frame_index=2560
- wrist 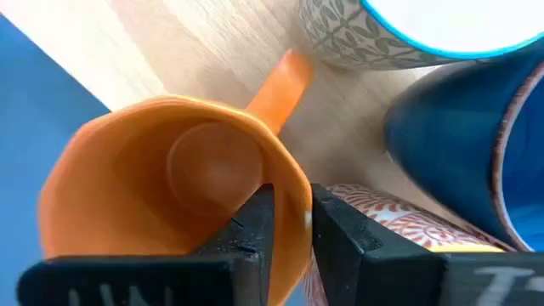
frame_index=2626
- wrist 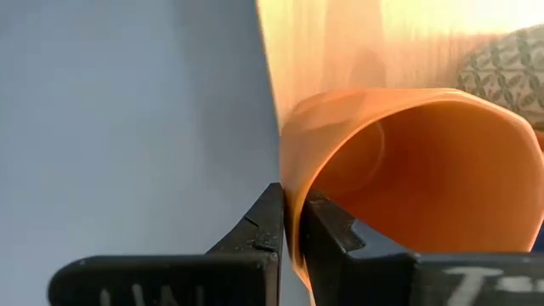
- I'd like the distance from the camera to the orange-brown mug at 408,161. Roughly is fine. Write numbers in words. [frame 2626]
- Fifteen centimetres
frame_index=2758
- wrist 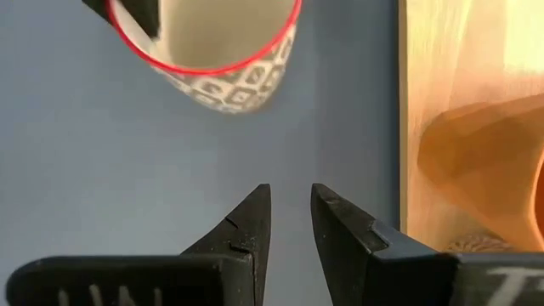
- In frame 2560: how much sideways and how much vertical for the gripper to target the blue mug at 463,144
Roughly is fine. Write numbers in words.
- Right: six centimetres, then up: two centimetres
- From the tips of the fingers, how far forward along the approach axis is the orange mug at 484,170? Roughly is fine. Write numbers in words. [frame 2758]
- Three centimetres
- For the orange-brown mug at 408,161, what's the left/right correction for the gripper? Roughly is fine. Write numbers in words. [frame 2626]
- Right: six centimetres
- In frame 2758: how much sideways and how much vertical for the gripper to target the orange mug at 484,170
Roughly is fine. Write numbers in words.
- Right: ten centimetres, then up: zero centimetres
